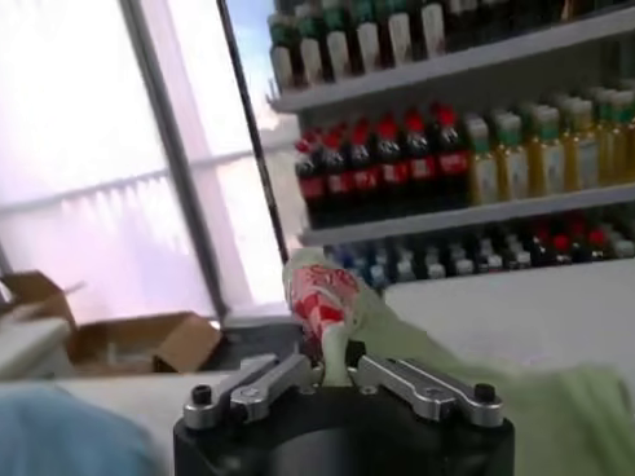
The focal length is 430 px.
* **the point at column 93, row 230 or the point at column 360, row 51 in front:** The point at column 360, row 51
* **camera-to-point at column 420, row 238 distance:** 1.31 m
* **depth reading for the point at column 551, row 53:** 1.22 m
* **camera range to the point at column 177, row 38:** 1.70 m
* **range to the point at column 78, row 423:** 0.32 m
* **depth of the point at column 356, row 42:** 1.02 m
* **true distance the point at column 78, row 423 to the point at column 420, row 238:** 1.11 m
